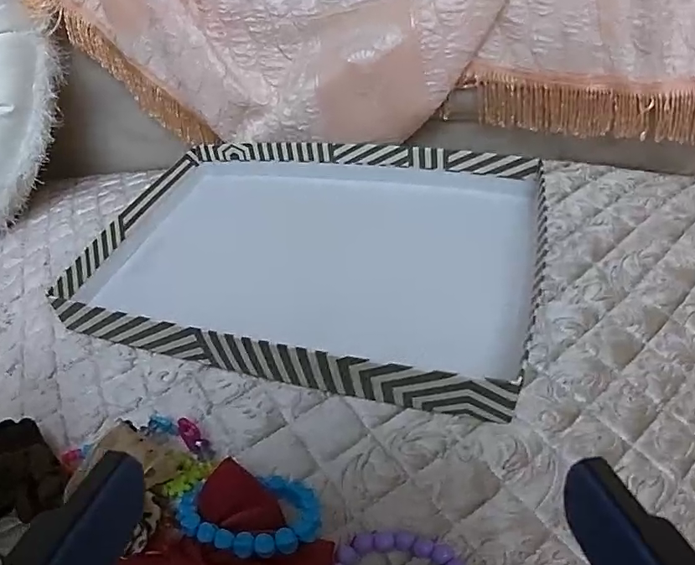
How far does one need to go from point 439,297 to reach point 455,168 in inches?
5.35

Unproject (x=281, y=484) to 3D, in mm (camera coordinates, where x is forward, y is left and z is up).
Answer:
(234, 32, -98)

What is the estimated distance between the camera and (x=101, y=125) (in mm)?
597

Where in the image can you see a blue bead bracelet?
(247, 527)

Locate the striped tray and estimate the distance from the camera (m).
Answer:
(289, 360), 0.274 m

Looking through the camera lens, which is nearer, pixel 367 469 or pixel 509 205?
pixel 367 469

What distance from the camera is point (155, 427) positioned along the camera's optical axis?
27.0cm

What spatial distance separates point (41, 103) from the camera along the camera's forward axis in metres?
0.475

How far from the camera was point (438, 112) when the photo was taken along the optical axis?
448mm

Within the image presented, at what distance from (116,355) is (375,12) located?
1.157 ft

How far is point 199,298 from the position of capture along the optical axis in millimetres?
361

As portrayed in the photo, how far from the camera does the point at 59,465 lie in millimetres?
237

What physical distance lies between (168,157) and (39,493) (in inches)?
18.53

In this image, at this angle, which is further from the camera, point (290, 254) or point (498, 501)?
point (290, 254)

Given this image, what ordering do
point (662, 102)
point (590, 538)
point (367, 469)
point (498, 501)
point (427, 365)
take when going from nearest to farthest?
point (590, 538) → point (498, 501) → point (367, 469) → point (427, 365) → point (662, 102)

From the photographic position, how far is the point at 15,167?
478 millimetres

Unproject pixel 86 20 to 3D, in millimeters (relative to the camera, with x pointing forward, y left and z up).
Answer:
(492, 305, 313)

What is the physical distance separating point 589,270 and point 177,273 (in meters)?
0.309

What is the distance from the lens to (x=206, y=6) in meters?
0.463
